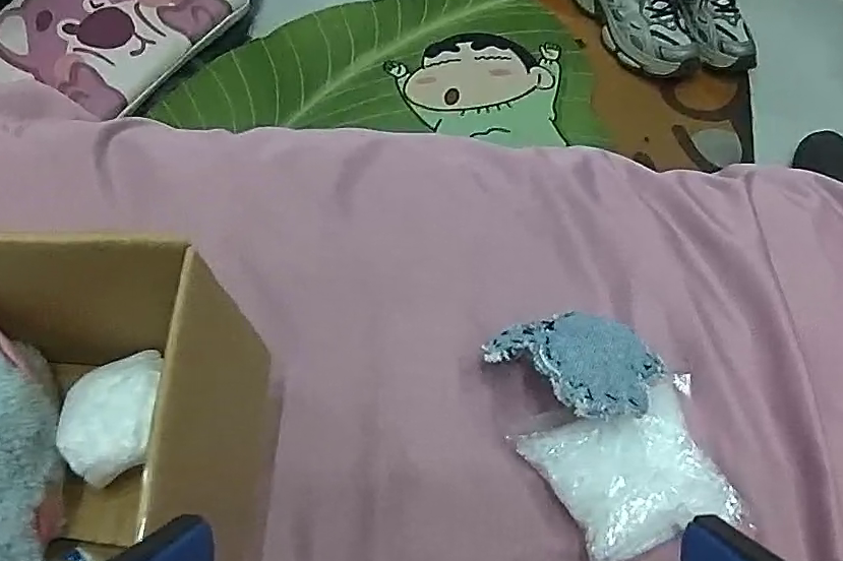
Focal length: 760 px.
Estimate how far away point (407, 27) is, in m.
0.990
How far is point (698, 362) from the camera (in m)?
0.306
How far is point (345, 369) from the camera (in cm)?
29.4
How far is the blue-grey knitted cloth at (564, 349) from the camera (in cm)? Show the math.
True size ~ 5.7 cm
Endpoints: (519, 323), (648, 398)
Apparent size = sqrt((648 - 519)**2 + (398 - 323)**2) = 149 px
Depth = focal length * true size / apparent size = 760 * 5.7 / 149 = 29.1 cm
